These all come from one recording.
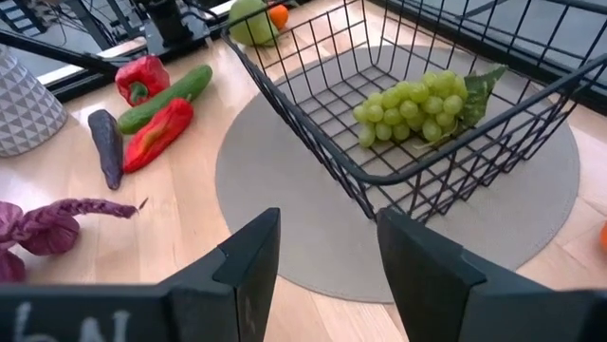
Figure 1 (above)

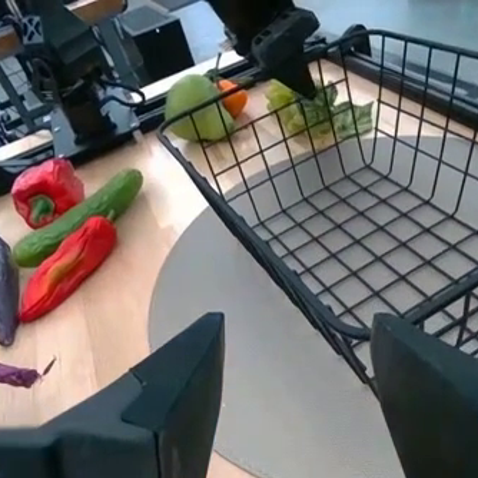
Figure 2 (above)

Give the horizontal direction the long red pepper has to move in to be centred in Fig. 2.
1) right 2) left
1
